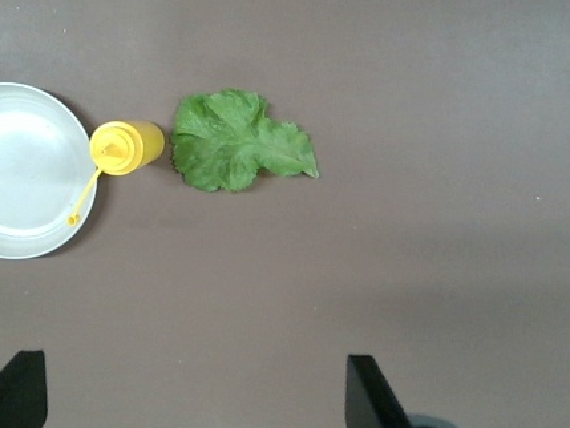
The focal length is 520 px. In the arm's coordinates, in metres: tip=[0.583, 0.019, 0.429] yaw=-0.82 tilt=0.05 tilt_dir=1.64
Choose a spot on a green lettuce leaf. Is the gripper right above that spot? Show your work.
Green lettuce leaf: at (226, 137)
Where the gripper would land: (236, 200)
Error right in the image ≈ -0.010 m
Error up in the image ≈ 0.071 m
Image right, in the arm's axes = (cos(yaw), sin(yaw)) = (cos(-0.82), sin(-0.82)) = (0.682, -0.731)
Image up, in the arm's axes = (-sin(yaw), cos(yaw)) = (0.731, 0.682)
Move = error right * image right + error up * image up = -0.010 * (0.682, -0.731) + 0.071 * (0.731, 0.682) = (0.045, 0.056) m
Target = tip + move = (0.583, 0.019) + (0.045, 0.056) = (0.628, 0.075) m
Distance to move = sqrt(0.045^2 + 0.056^2) = 0.072 m
Lined up (within 0.02 m)? 0.072 >= 0.02, so no
